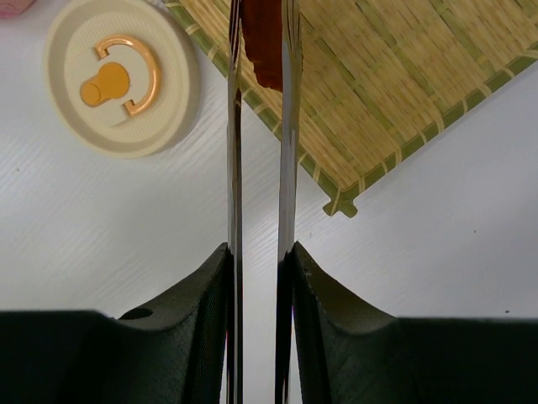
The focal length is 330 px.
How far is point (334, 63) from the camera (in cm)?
22.5
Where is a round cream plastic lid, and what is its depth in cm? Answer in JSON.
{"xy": [122, 71], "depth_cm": 23.4}
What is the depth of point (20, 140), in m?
0.28
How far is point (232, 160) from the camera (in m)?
0.26
